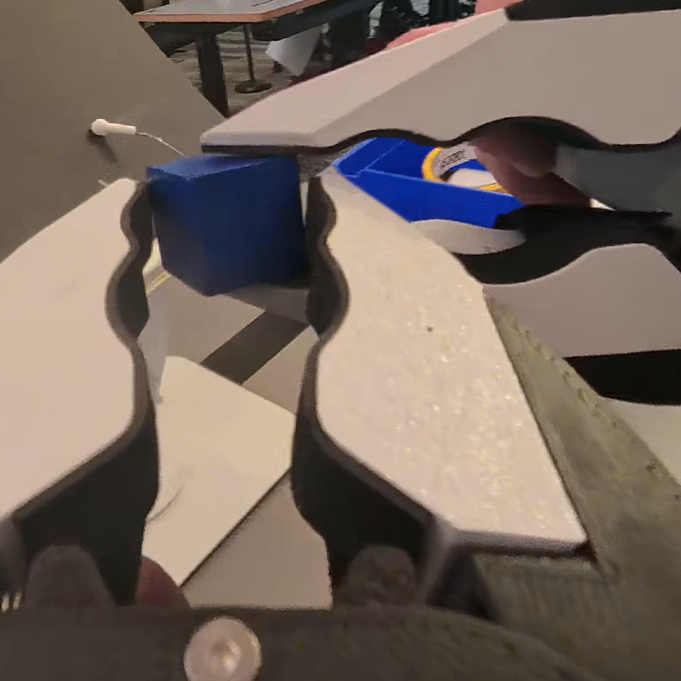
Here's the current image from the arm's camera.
Looking at the spot at x=59, y=525 and the blue bin @ x=406, y=190, the camera sits closer to the spot at x=59, y=525.
Looking at the spot at x=136, y=285 and the blue cube @ x=228, y=230, the camera sits closer to the spot at x=136, y=285.
Looking at the spot at x=400, y=521 and the spot at x=263, y=285, the camera sits closer to the spot at x=400, y=521.
Looking at the spot at x=516, y=202 and the spot at x=24, y=454, the camera sits closer to the spot at x=24, y=454.
The distance separating the spot at x=136, y=285 and the blue bin @ x=406, y=190 is roughly 48.6 cm.
Looking through the camera, the spot at x=81, y=536 is about 6.9 cm away.
